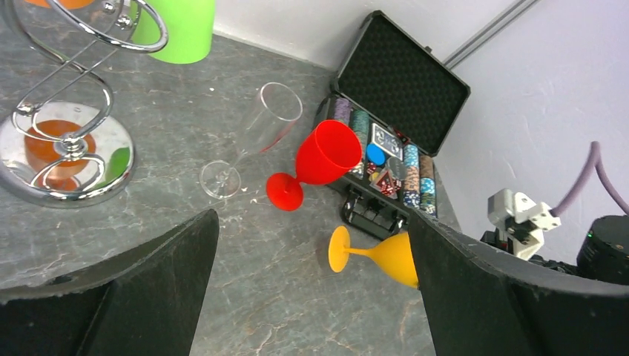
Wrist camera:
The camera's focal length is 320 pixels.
How far to the left or right of where the gripper is pointing is the rack at 68,159?

Left 30.1 cm

how far in front of the tool tip is the rack at 68,159, along the approach

18.5 cm

